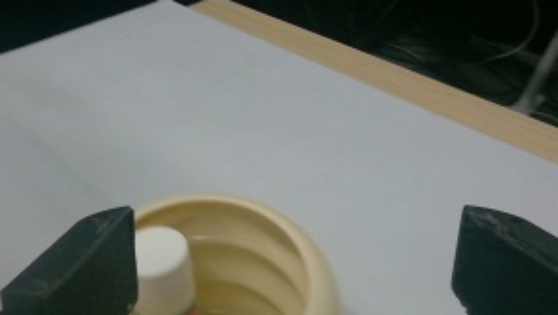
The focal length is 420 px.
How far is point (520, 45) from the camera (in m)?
1.37
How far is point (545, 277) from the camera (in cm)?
6.8
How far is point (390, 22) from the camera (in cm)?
169.4
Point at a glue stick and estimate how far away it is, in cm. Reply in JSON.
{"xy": [167, 294], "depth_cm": 14.9}
